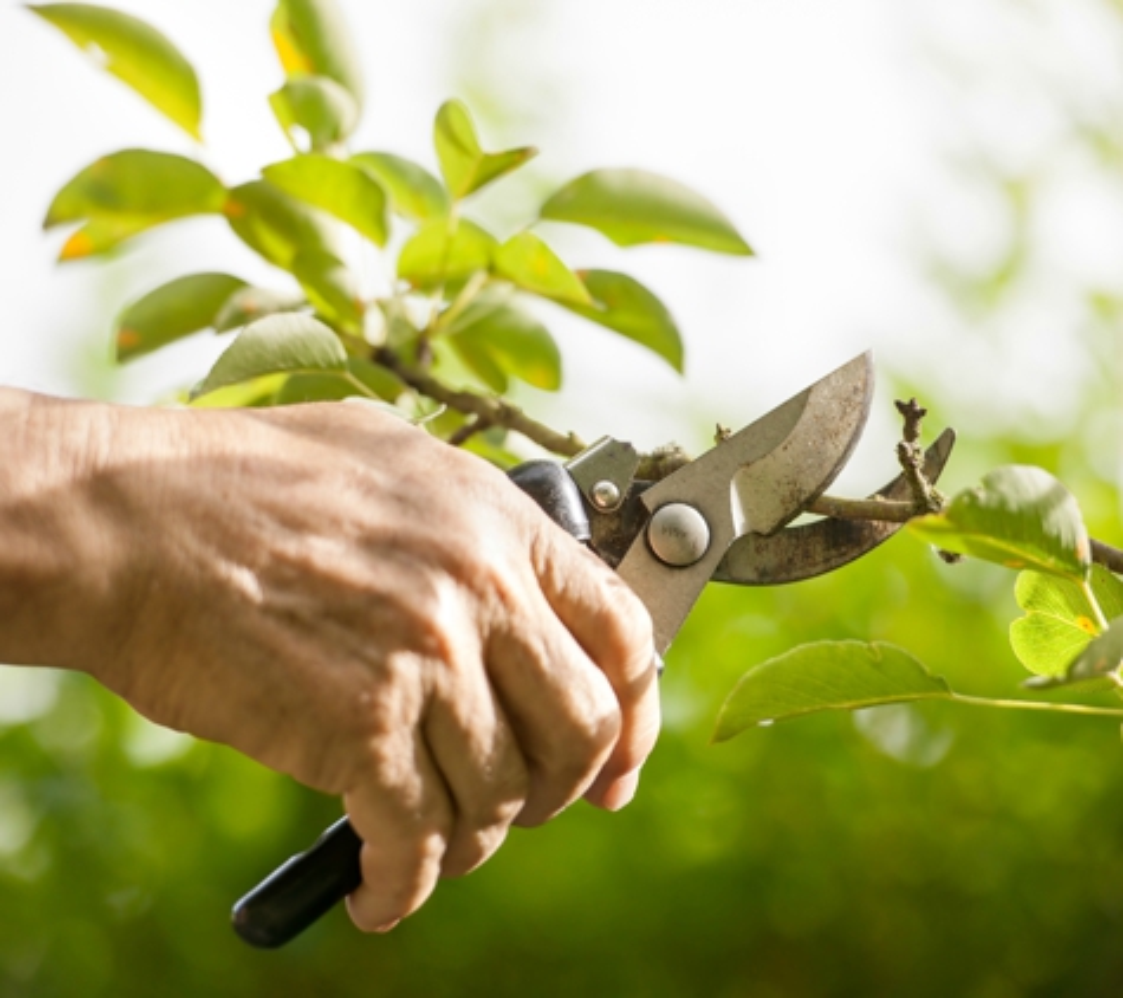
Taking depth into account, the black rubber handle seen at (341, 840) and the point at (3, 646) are 91 mm apart.
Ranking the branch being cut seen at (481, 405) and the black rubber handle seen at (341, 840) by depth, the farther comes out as the branch being cut.
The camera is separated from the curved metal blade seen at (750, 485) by 464 mm.
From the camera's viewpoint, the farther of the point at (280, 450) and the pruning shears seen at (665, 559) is the pruning shears seen at (665, 559).
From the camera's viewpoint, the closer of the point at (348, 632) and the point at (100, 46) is the point at (348, 632).
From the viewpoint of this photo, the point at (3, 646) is 386 mm away.
